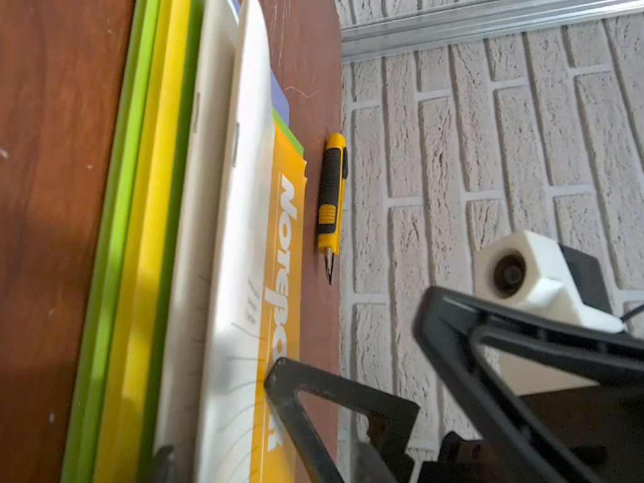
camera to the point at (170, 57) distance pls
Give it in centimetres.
11.7 cm.
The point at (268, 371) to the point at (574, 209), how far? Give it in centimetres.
46.9 cm.
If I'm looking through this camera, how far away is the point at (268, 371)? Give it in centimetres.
18.1 cm.
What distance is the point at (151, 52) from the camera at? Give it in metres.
0.117 m.
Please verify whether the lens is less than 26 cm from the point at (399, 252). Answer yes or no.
No.
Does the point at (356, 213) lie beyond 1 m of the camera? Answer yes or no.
No.
